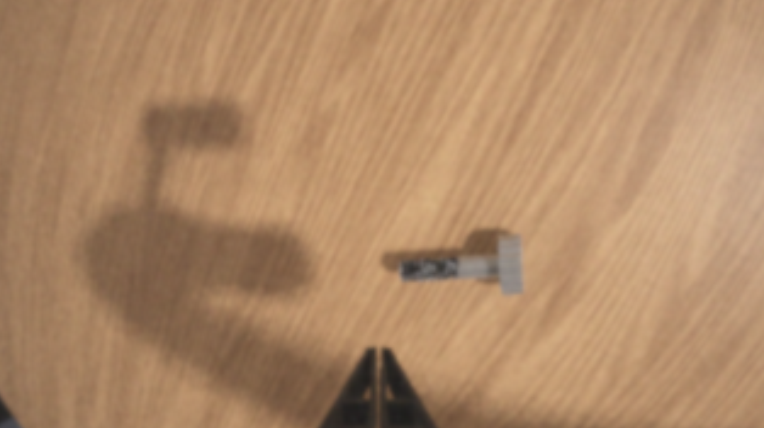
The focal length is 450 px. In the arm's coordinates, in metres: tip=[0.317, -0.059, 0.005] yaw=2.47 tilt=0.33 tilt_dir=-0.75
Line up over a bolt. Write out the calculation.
Bolt: at (473, 266)
Going straight down, the gripper lands at: (443, 274)
Offset right in the image: about 0.015 m
Offset up in the image: about 0.005 m
Image right, in the arm's axes = (cos(yaw), sin(yaw)) = (cos(2.47), sin(2.47)) = (-0.783, 0.622)
Image up, in the arm's axes = (-sin(yaw), cos(yaw)) = (-0.622, -0.783)
Move = offset right * image right + offset up * image up = 0.015 * (-0.783, 0.622) + 0.005 * (-0.622, -0.783) = (-0.015, 0.005) m
Target = tip + move = (0.317, -0.059) + (-0.015, 0.005) = (0.302, -0.054) m
Length of the move = sqrt((-0.015)^2 + 0.005^2) = 0.016 m
Lined up before the move (within 0.02 m)? 0.016 < 0.02, so yes
